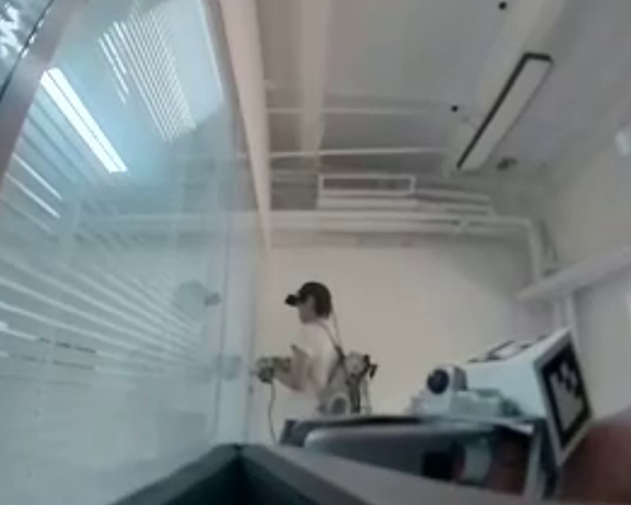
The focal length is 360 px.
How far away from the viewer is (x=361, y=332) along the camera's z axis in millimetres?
3423

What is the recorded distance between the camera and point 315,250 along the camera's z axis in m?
3.707

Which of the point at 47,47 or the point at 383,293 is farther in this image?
the point at 383,293

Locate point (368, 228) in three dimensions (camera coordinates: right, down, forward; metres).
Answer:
(0.495, -0.224, 3.475)

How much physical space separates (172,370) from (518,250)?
3855mm

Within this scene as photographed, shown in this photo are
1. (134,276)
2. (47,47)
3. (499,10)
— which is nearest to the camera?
(47,47)

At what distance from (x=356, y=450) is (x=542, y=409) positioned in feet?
0.357

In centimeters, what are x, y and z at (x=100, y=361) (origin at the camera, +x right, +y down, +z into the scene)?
(-24.8, 13.0, 36.6)

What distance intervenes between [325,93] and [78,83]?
272.5cm

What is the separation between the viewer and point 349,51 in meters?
2.456

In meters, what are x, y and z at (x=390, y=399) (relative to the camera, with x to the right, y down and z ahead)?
(0.705, 1.298, 3.199)

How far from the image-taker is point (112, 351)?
0.400 meters

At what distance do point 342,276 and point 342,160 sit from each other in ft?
3.619

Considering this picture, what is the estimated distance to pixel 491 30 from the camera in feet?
7.482

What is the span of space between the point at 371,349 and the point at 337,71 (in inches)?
92.80

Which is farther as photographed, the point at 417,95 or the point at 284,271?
the point at 284,271

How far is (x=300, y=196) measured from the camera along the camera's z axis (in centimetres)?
364.8

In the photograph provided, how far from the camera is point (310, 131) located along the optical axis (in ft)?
10.257

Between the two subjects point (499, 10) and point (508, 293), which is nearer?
point (499, 10)

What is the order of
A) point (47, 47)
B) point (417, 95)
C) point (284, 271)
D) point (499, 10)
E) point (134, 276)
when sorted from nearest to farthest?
point (47, 47) < point (134, 276) < point (499, 10) < point (417, 95) < point (284, 271)

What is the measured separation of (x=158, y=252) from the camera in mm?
580

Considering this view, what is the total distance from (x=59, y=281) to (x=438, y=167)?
3.672m

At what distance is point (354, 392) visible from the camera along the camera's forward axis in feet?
5.279
